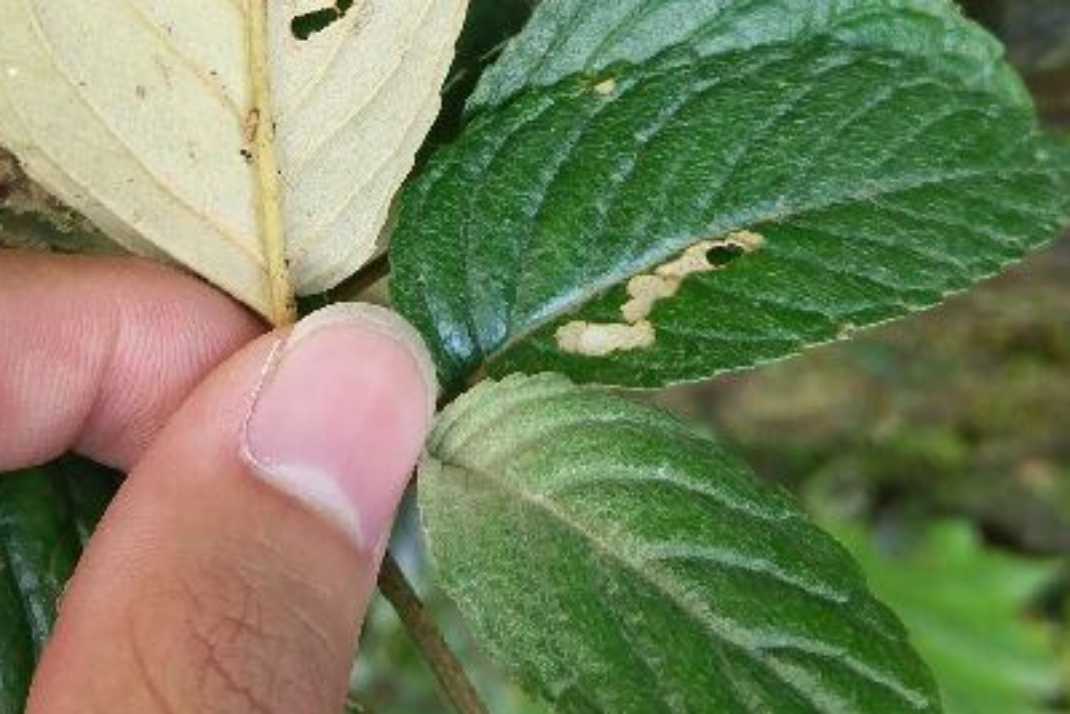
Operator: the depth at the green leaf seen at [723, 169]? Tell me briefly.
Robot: Looks like 221 millimetres.
